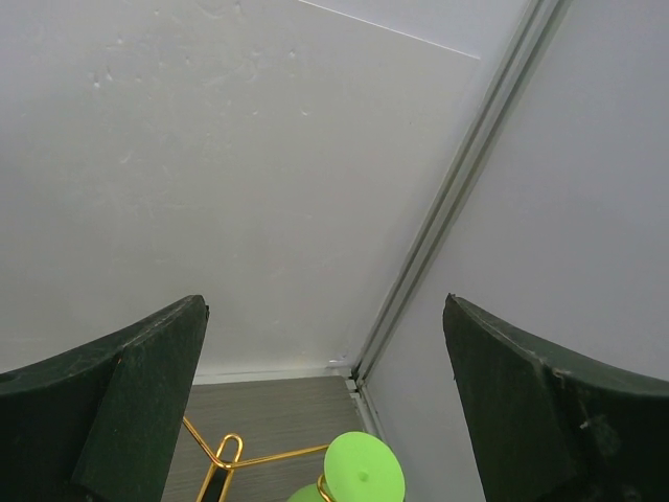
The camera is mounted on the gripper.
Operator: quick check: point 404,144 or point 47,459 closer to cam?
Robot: point 47,459
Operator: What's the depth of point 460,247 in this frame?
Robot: 59.4 cm
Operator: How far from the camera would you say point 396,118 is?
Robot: 51.3 cm
